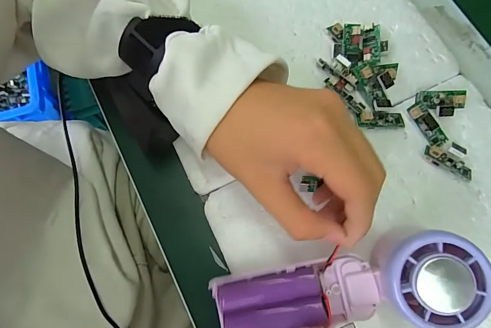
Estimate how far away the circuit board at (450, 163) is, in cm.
25.4
